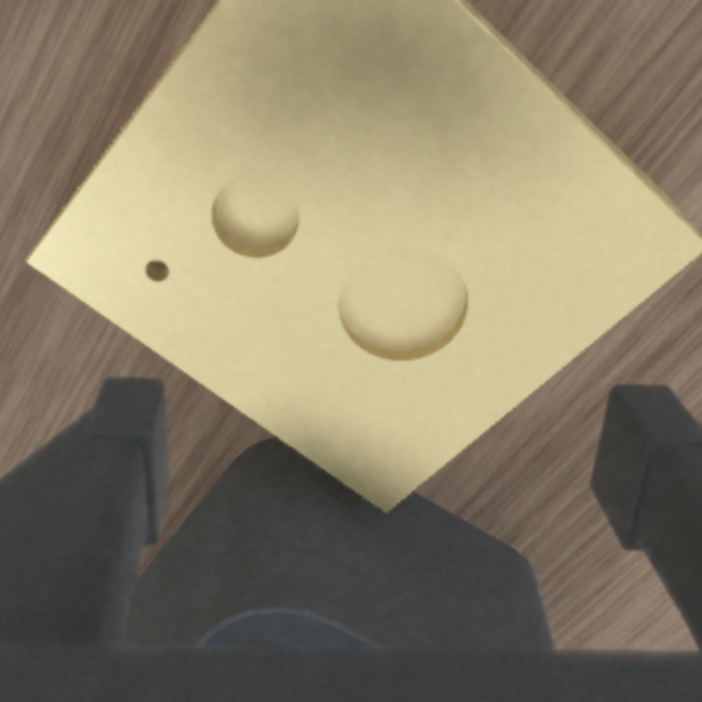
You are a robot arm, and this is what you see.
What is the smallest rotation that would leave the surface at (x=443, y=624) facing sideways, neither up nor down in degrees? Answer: 0
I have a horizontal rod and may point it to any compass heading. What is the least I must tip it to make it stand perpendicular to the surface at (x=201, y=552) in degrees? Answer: 0
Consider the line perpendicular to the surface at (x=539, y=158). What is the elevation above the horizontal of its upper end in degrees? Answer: 90
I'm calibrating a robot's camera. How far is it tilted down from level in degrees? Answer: 59
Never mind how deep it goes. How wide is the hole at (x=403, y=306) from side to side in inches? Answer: 1
